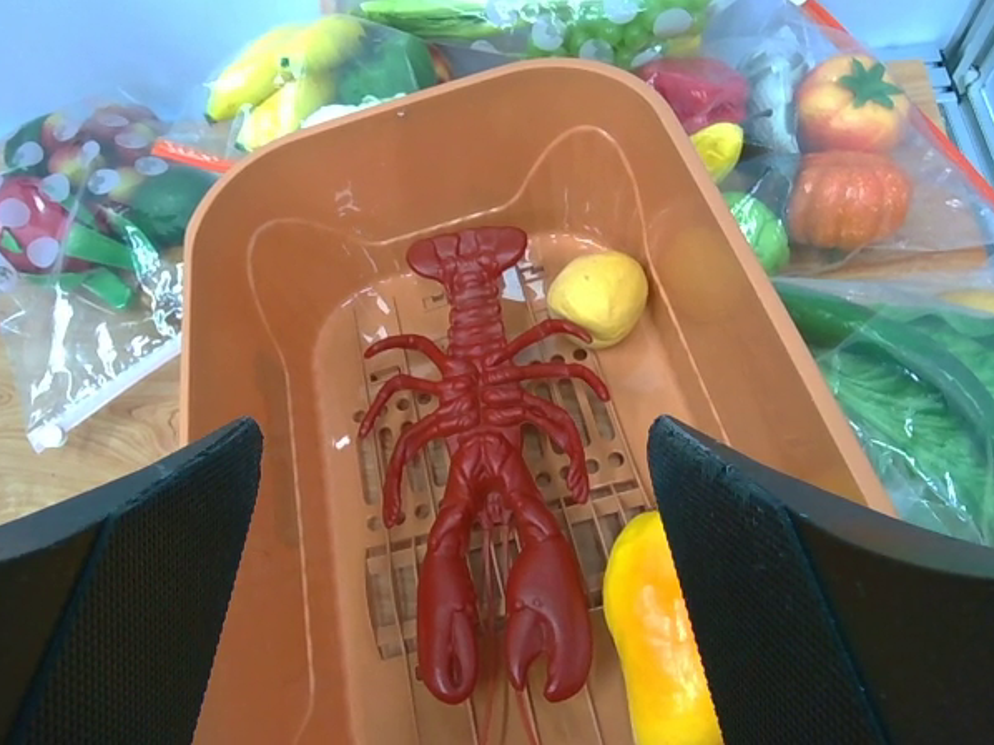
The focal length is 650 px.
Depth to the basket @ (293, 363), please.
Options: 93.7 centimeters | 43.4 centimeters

43.4 centimeters

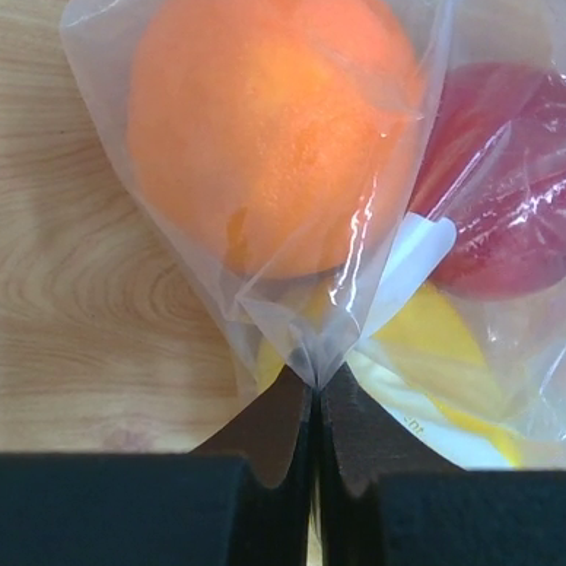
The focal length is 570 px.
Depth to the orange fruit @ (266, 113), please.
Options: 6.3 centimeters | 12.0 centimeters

12.0 centimeters

